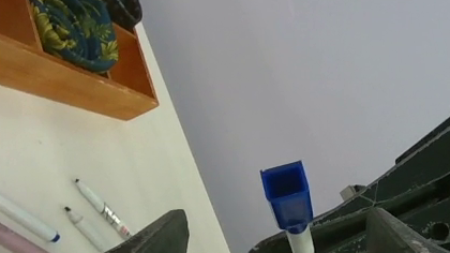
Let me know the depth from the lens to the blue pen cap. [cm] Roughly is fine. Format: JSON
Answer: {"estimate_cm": 13}
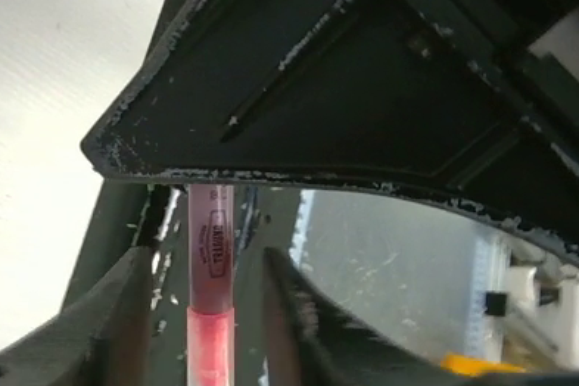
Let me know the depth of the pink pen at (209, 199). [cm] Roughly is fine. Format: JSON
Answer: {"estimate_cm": 14}
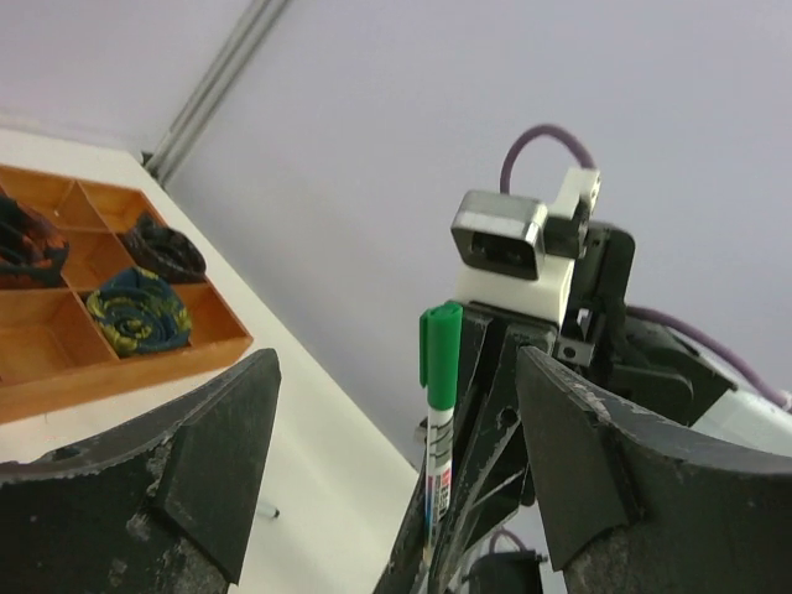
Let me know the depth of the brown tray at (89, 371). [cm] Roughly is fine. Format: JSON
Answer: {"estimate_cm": 38}
